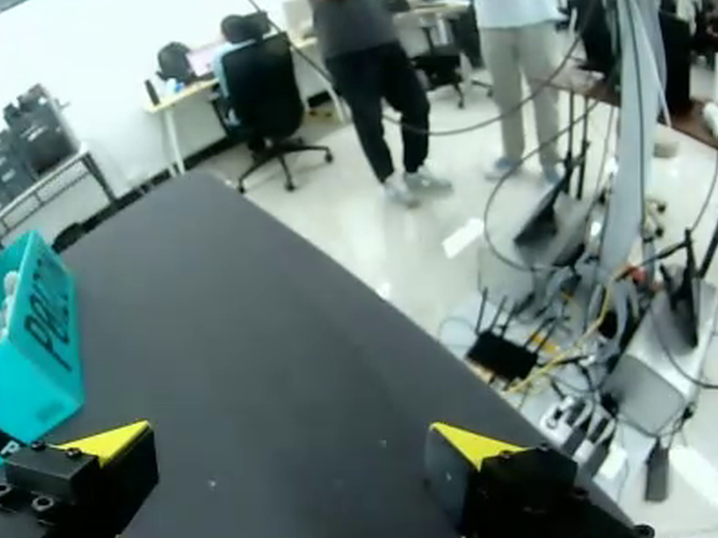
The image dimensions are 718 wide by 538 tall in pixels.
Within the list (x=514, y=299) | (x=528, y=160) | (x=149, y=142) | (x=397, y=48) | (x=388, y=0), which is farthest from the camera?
(x=388, y=0)

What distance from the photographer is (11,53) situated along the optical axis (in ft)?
5.285

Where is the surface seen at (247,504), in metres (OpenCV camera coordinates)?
(-0.093, 0.215, 0.289)

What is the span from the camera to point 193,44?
8.404 ft

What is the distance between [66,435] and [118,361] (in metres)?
0.137

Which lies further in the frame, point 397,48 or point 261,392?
point 397,48

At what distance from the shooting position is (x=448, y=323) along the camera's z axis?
3.997 feet

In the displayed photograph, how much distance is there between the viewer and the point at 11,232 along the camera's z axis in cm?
222.5

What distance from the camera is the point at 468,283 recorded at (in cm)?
142.6

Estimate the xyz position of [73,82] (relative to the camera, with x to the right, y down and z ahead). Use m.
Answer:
(-2.101, -1.495, 2.071)

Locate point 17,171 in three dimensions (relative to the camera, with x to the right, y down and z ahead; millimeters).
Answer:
(-2315, -731, 1800)

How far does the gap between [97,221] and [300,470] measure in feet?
10.809

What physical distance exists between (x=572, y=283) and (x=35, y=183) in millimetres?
3096

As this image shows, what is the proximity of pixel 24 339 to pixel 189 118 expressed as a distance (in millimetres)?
3034

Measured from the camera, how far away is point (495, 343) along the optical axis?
1090 mm

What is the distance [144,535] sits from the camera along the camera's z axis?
0.264m

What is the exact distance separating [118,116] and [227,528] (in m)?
3.170

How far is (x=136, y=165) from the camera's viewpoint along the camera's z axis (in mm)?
2730

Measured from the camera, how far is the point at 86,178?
8.273ft

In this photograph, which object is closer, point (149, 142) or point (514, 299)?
point (514, 299)

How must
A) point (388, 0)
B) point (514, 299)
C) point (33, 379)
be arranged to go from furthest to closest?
1. point (388, 0)
2. point (514, 299)
3. point (33, 379)

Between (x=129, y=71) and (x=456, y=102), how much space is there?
104.18 inches

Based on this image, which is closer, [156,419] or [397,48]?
[156,419]
